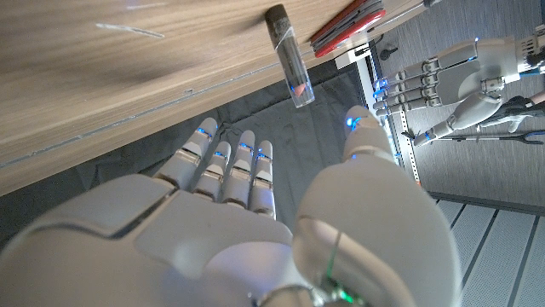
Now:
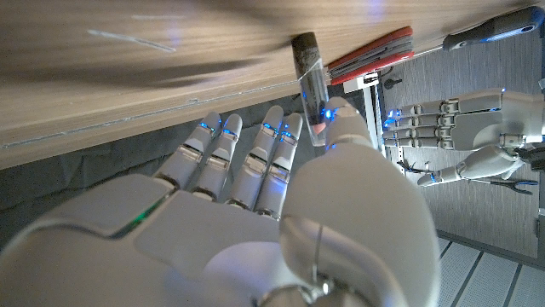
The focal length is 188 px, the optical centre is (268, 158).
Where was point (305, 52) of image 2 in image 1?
[276, 23]
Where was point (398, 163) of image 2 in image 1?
[403, 133]
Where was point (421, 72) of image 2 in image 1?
[417, 37]
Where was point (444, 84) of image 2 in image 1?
[441, 45]
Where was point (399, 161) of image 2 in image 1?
[404, 131]
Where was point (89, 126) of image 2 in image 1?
[101, 127]
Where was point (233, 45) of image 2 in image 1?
[212, 26]
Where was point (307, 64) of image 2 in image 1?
[280, 33]
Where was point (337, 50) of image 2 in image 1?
[313, 21]
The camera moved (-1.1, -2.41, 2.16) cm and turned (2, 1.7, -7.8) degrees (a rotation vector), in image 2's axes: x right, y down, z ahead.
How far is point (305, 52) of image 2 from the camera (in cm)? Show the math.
Match in image 1: (276, 23)
Lens distortion: small, but non-square pixels can throw off triangulation
Estimated depth: about 13.8 cm
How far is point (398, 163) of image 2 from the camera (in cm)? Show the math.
Match in image 1: (403, 133)
Lens distortion: small
With the camera's turn undone = (403, 133) rotated by (-2, -1.7, 7.8) degrees = (396, 158)
Shift in y = 158 - 163 = -5 px, too small to triangulate
Estimated depth: about 191.0 cm
